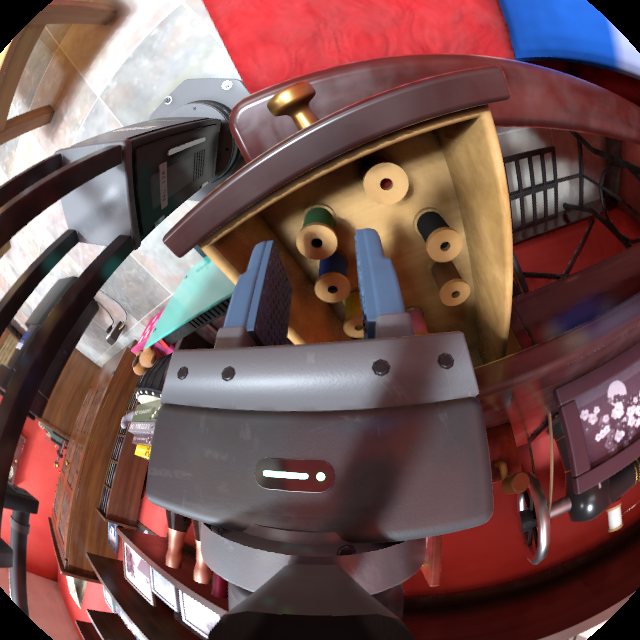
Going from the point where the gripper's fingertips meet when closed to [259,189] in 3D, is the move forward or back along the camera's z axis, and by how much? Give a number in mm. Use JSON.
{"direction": "back", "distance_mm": 37}

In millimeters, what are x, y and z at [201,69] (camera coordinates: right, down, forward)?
(-315, -666, 372)

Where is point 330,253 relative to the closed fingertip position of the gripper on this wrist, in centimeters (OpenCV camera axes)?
(0.7, -1.5, 3.9)

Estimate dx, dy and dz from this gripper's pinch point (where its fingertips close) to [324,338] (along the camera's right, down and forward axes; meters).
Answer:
(0.004, 0.046, 0.095)

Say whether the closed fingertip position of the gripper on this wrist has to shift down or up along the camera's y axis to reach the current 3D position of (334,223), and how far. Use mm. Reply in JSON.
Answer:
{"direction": "up", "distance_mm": 46}

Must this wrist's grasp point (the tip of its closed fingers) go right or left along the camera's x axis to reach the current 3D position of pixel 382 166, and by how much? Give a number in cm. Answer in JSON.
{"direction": "right", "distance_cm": 3.5}

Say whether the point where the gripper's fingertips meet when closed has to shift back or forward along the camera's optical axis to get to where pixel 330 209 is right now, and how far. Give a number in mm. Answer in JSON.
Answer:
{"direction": "forward", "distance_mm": 50}

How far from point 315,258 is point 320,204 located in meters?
0.045

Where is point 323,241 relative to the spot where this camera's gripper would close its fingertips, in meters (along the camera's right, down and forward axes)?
(0.002, -0.022, 0.032)

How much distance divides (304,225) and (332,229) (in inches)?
0.85

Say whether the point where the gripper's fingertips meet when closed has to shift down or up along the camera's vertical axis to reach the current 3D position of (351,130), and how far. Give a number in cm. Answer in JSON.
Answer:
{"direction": "up", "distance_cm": 3.8}

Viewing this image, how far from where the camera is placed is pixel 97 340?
1331mm

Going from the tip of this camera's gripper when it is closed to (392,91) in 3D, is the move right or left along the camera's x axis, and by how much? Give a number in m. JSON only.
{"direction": "right", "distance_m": 0.025}

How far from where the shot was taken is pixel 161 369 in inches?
28.47

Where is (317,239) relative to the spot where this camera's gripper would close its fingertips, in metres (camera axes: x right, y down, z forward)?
(-0.002, -0.027, 0.044)

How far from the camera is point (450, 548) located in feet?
0.967

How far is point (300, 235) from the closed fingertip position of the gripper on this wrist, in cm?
4.1

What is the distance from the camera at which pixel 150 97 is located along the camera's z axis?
40.1 centimetres

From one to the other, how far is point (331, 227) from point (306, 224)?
0.017 meters

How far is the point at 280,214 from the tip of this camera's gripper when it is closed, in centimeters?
8.5
